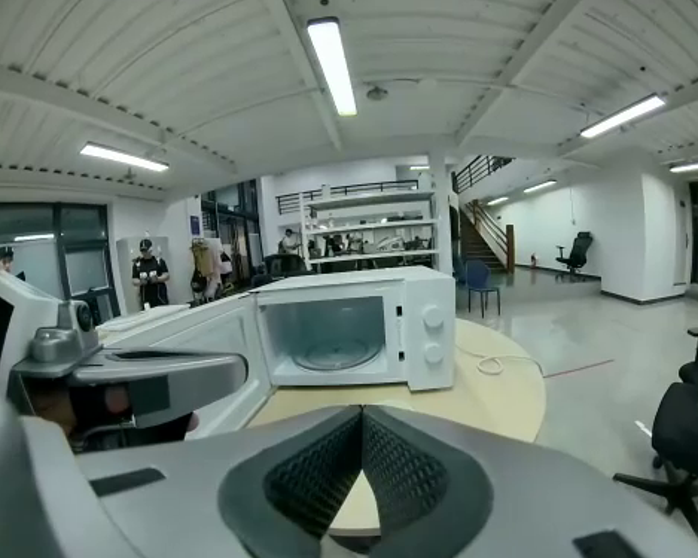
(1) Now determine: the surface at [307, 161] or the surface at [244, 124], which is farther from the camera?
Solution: the surface at [307, 161]
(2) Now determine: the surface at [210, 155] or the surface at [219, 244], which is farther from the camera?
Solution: the surface at [219, 244]
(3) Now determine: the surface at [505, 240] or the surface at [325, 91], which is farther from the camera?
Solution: the surface at [505, 240]
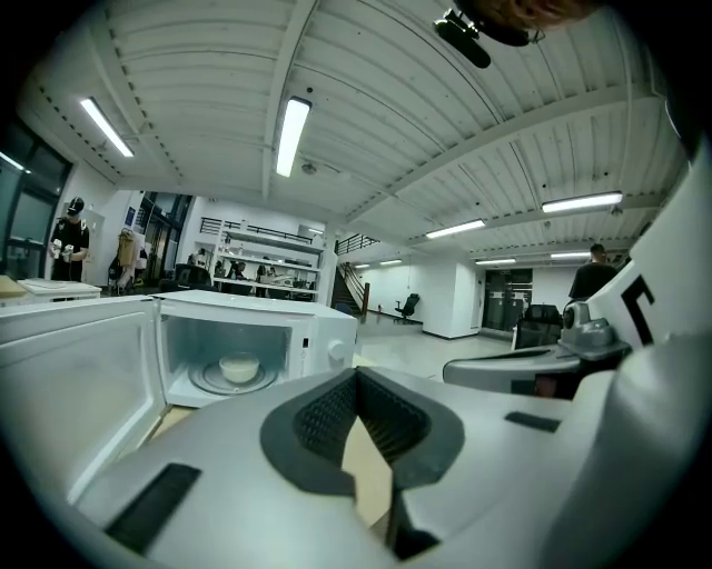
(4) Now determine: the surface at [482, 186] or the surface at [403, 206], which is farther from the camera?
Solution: the surface at [403, 206]
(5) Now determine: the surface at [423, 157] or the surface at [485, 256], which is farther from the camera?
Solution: the surface at [485, 256]
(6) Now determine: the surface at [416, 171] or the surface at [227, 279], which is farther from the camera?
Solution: the surface at [227, 279]
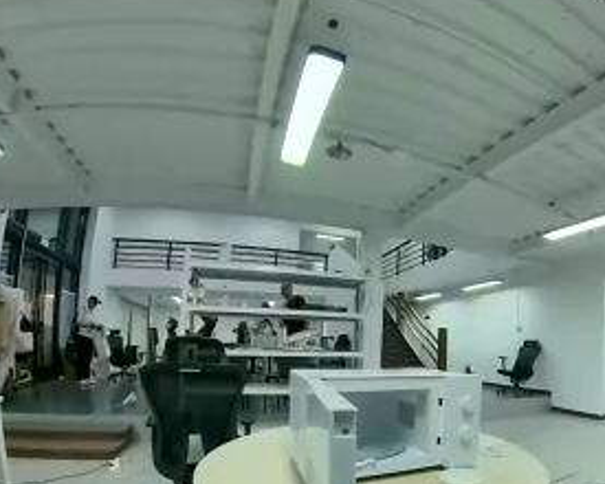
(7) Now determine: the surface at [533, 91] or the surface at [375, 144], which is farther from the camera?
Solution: the surface at [375, 144]
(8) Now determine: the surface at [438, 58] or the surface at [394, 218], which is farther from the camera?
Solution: the surface at [394, 218]
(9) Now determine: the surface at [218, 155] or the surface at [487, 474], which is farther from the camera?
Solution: the surface at [218, 155]
